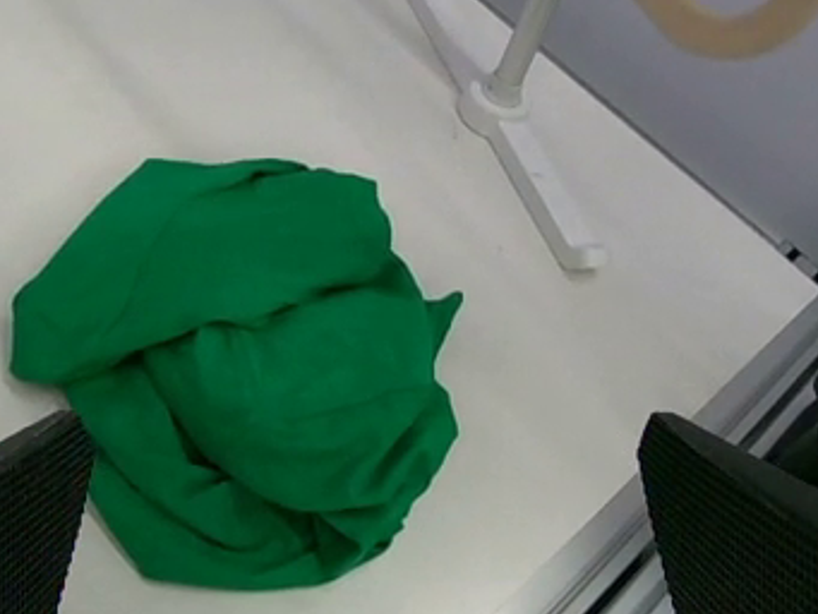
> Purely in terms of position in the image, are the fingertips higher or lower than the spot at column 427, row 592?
higher
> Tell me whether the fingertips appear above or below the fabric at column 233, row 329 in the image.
below
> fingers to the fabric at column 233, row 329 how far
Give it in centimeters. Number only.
36.6
